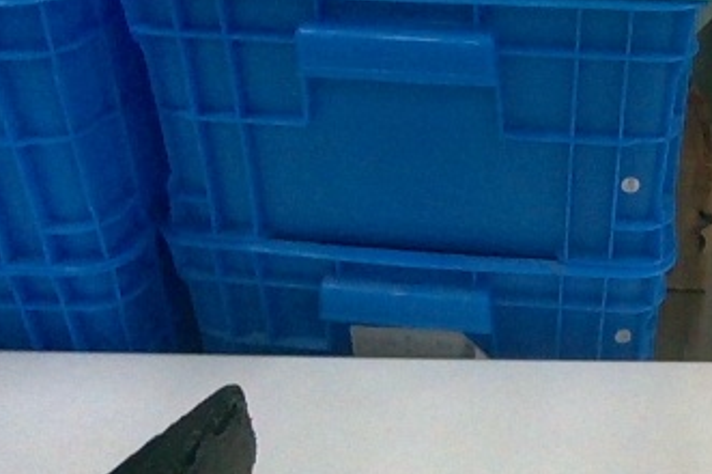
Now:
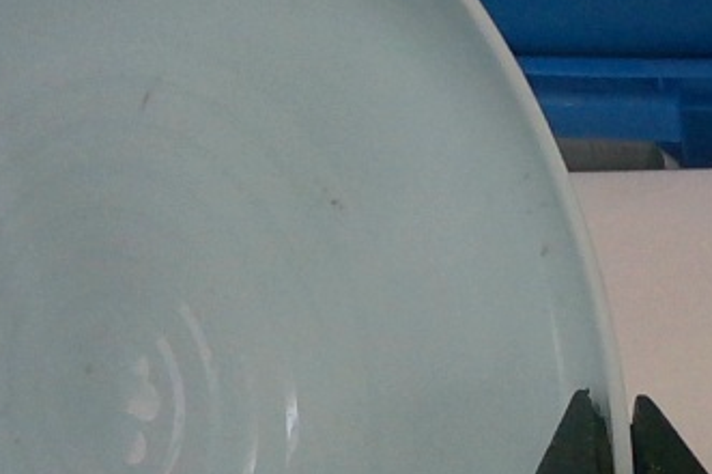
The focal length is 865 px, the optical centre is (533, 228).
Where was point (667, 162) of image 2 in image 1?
[477, 353]
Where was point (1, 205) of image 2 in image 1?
out of view
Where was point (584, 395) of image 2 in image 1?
on the gripper
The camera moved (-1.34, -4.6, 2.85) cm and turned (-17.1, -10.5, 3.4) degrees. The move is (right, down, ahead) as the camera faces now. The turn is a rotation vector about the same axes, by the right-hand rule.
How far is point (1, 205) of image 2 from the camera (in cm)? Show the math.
Match in image 1: out of view, so can't triangulate
Estimated depth ≈ 14.0 cm
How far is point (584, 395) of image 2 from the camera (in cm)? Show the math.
Match in image 1: it moves with the camera, so can't triangulate
Estimated depth ≈ 9.1 cm
